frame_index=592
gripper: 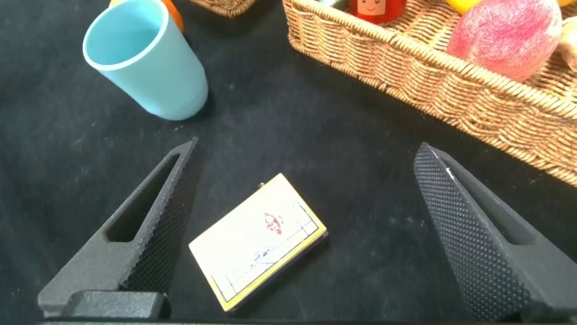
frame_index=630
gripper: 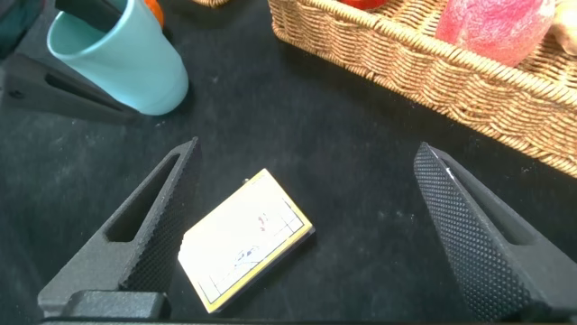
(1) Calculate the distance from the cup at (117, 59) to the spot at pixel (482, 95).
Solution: Approximately 265 millimetres.
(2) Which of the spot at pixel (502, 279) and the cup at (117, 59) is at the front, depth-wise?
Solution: The spot at pixel (502, 279) is the nearer one.
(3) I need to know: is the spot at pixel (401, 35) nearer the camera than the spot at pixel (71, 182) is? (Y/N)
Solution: Y.
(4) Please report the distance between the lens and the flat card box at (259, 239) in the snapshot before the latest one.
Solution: Around 230 millimetres.
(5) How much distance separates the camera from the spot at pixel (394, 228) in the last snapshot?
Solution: Around 216 millimetres.
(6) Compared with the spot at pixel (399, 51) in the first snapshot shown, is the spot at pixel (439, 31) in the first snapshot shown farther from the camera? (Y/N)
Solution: Y.
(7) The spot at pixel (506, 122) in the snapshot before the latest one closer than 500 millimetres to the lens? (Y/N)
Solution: Y.
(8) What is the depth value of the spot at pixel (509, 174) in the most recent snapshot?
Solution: I'd estimate 212 millimetres.
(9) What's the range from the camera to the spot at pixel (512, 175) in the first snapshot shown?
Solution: It's 224 millimetres away.
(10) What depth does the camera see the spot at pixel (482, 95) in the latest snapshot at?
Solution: Somewhere near 196 millimetres.
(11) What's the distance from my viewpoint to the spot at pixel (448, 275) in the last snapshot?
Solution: Roughly 197 millimetres.
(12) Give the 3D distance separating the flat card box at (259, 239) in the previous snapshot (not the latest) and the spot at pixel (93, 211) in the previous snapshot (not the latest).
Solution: approx 185 millimetres
